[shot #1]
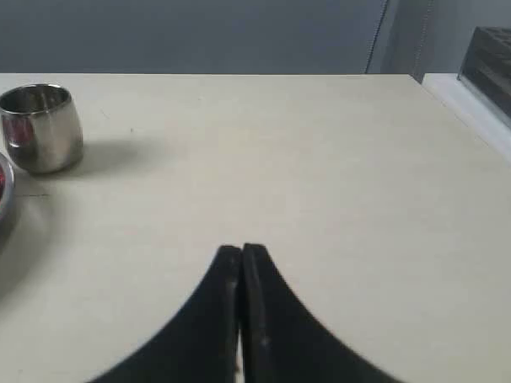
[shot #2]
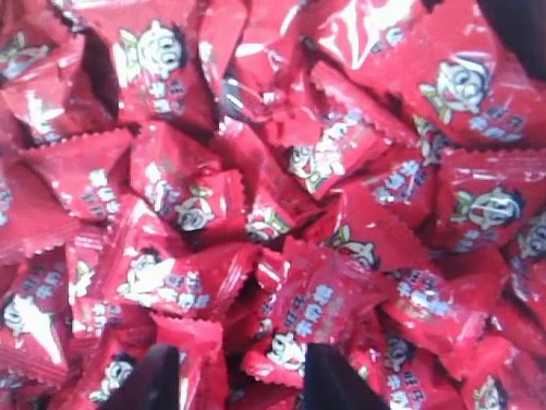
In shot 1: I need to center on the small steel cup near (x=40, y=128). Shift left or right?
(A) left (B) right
A

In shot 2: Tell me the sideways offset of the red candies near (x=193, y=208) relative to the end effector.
left 0.013 m

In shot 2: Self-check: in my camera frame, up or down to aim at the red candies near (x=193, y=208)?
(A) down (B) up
B

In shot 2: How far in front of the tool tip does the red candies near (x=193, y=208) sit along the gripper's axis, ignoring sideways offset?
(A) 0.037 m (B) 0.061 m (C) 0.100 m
A

